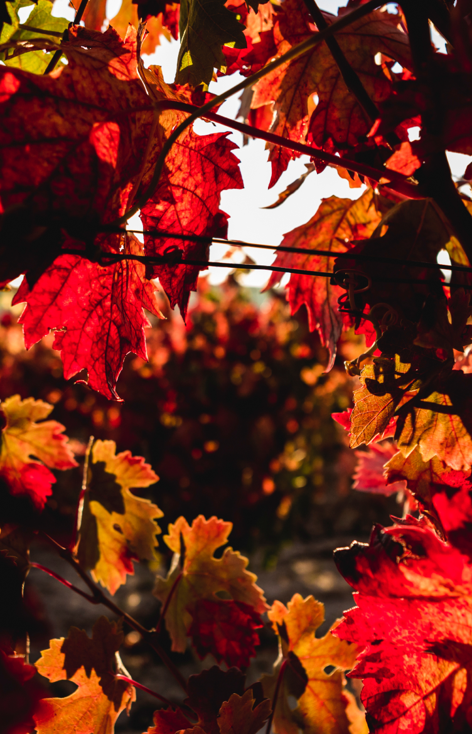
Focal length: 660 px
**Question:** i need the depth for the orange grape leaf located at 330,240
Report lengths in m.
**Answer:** 0.366 metres

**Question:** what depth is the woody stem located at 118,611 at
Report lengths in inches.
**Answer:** 14.6 inches

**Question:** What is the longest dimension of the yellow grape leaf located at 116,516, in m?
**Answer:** 0.100 metres

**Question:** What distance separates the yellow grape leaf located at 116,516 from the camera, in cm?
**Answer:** 43.7 centimetres

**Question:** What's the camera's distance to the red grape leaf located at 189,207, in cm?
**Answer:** 31.4 centimetres

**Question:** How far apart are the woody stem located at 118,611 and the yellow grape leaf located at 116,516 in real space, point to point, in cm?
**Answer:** 7.9 centimetres

